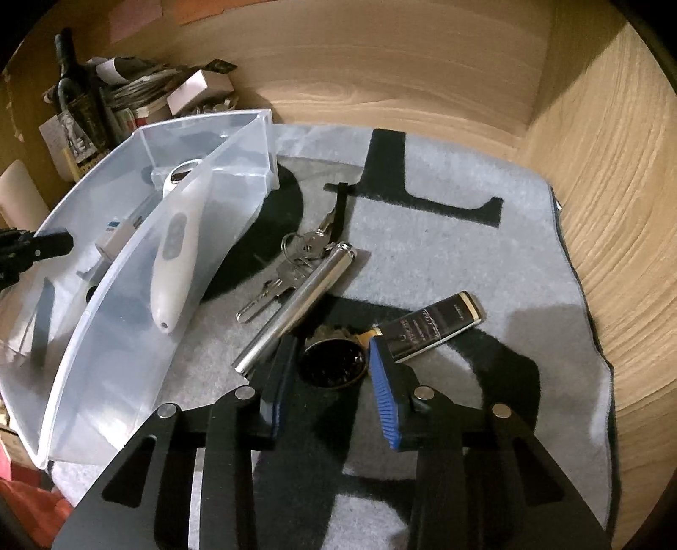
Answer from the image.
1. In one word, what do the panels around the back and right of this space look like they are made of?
Wood
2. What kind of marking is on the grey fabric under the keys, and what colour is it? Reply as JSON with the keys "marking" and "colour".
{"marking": "large letter-like shapes", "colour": "black"}
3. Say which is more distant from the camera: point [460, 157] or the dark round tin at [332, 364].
point [460, 157]
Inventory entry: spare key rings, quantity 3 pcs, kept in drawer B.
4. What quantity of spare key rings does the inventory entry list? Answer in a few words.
3 pcs
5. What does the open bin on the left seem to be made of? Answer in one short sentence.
It seems to be made of translucent plastic.
